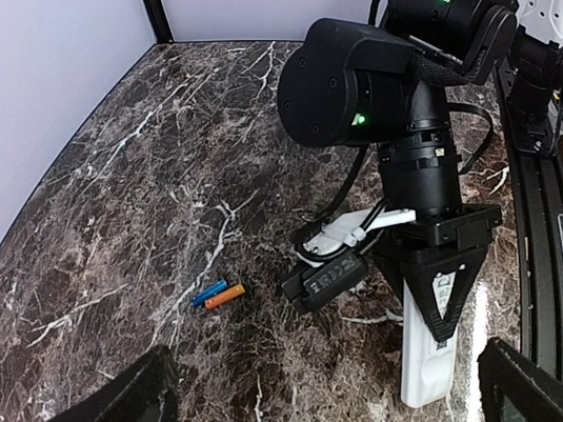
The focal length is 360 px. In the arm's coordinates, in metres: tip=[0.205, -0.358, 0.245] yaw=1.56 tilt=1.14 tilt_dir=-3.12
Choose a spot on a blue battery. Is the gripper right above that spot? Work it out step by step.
Blue battery: pixel (197, 301)
Going straight down, the gripper lands at: (345, 413)
Gap right in the picture ≈ -0.147 m
Gap up in the picture ≈ 0.106 m
Picture right, in the arm's axes = (cos(yaw), sin(yaw)) = (cos(1.56), sin(1.56)) = (0.011, 1.000)
Picture up, in the arm's axes = (-sin(yaw), cos(yaw)) = (-1.000, 0.011)
Move = gap right × picture right + gap up × picture up = -0.147 × (0.011, 1.000) + 0.106 × (-1.000, 0.011) = (-0.108, -0.146) m
Target = tip + move = (0.205, -0.358) + (-0.108, -0.146) = (0.097, -0.504) m
Length of the move = √((-0.108)² + (-0.146)²) = 0.182 m
Lined up (within 0.02 m)? 0.182 ≥ 0.02, so no
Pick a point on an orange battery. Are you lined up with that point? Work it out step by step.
Orange battery: pixel (237, 290)
Going straight down, the gripper lands at: (345, 413)
Gap right in the picture ≈ -0.104 m
Gap up in the picture ≈ 0.120 m
Picture right, in the arm's axes = (cos(yaw), sin(yaw)) = (cos(1.56), sin(1.56)) = (0.011, 1.000)
Picture up, in the arm's axes = (-sin(yaw), cos(yaw)) = (-1.000, 0.011)
Move = gap right × picture right + gap up × picture up = -0.104 × (0.011, 1.000) + 0.120 × (-1.000, 0.011) = (-0.121, -0.103) m
Target = tip + move = (0.205, -0.358) + (-0.121, -0.103) = (0.084, -0.461) m
Length of the move = √((-0.121)² + (-0.103)²) = 0.159 m
Lined up (within 0.02 m)? 0.159 ≥ 0.02, so no
